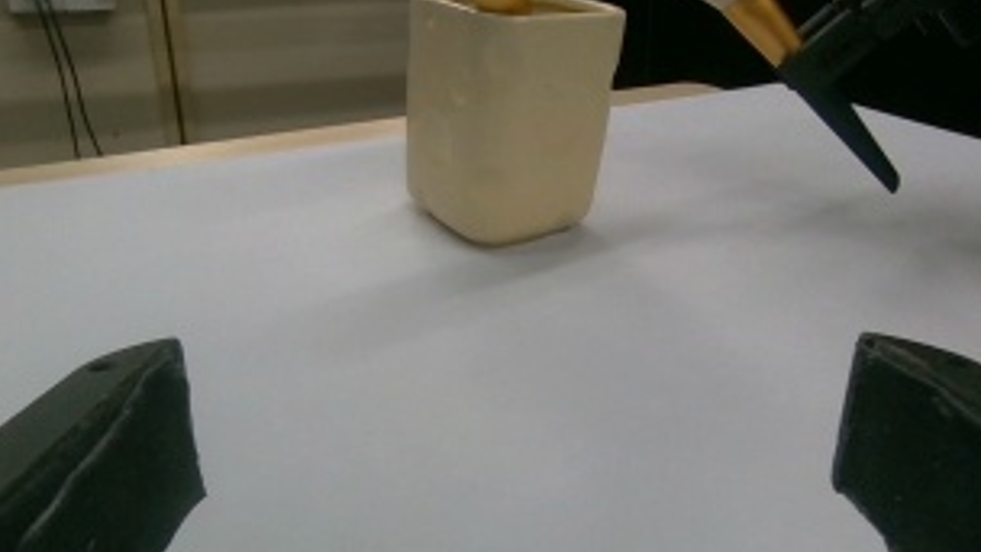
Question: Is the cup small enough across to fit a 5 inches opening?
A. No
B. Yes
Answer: B

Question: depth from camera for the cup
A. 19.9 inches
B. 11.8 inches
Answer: B

